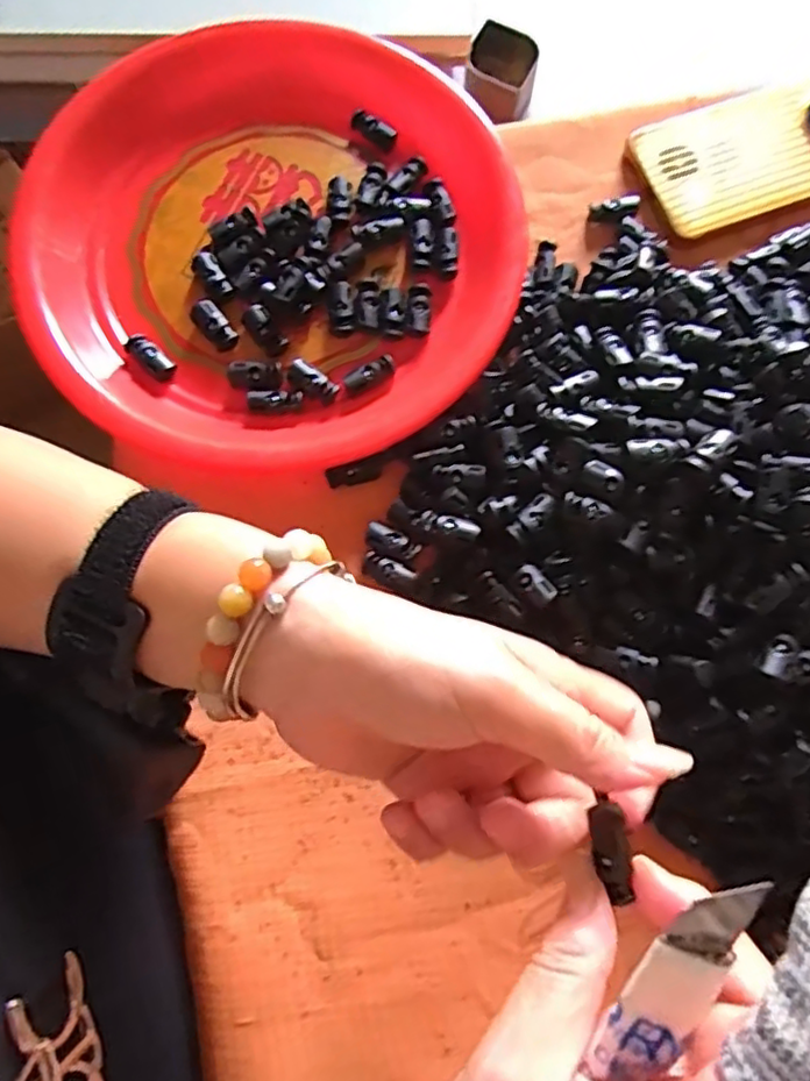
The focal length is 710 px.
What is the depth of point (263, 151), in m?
0.362
